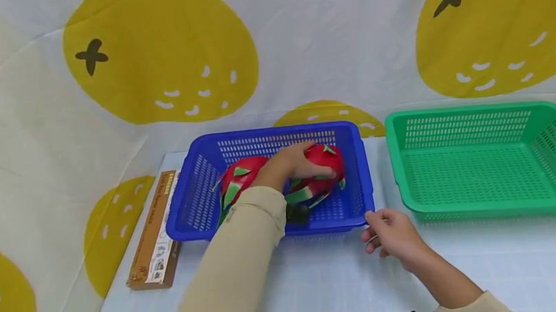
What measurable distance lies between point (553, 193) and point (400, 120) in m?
0.33

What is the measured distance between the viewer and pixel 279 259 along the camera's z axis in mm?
578

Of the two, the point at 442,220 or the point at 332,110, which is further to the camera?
the point at 332,110

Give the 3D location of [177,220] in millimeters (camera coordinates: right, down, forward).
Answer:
(-167, 123, 560)

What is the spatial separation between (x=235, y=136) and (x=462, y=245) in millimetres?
506

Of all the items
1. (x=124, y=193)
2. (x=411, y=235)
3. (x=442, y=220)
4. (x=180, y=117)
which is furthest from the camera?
(x=180, y=117)

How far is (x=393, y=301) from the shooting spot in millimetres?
487

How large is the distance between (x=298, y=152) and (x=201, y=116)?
315 millimetres

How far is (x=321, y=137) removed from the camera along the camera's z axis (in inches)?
26.13

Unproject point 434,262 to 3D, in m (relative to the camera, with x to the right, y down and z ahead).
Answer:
(0.199, 0.151, 0.378)

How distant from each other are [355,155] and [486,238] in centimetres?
29.2

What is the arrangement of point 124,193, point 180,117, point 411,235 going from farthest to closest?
1. point 180,117
2. point 124,193
3. point 411,235

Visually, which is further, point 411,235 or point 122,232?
point 122,232

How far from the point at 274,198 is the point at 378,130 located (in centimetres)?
40.3

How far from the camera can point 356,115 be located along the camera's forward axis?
702 millimetres

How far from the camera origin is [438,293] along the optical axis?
0.38 meters

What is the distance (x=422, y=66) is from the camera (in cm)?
59.0

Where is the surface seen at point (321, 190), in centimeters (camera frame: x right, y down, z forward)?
(8.0, 7.2, 57.9)

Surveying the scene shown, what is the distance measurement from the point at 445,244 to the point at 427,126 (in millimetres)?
274

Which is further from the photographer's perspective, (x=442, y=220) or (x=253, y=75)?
(x=253, y=75)

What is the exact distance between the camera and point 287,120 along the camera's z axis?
739 millimetres

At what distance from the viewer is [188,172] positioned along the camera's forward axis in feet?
2.06

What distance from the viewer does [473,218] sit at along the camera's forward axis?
55.6 centimetres
